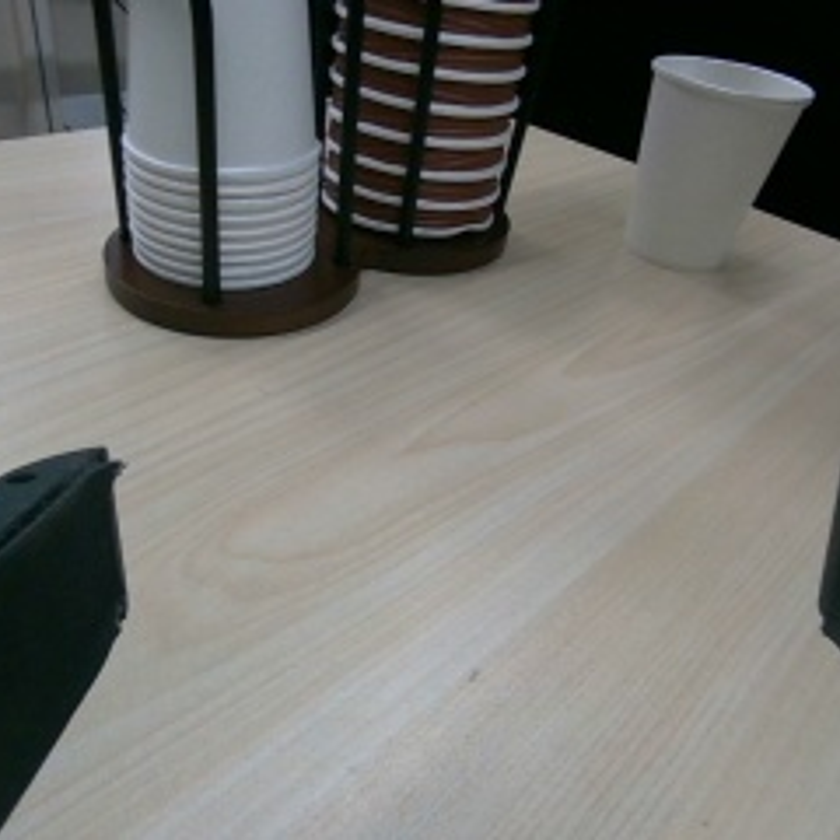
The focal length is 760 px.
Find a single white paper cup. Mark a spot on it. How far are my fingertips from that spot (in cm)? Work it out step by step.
Where the fingertips would meet: at (477, 471), depth ≈ 11.4 cm
Single white paper cup: at (715, 159), depth ≈ 35.4 cm
Forward = object depth − fingertip depth = 35.4 − 11.4 = 24.0 cm
Right of the fingertips ≈ 13.2 cm
Down from the fingertips ≈ -13.0 cm
Straight-line distance = √(forward² + right² + down²) = √(24.0² + 13.2² + (-13.0)²) = 30.3 cm
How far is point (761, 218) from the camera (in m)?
0.476
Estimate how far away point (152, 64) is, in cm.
25.6
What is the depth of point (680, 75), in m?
0.345
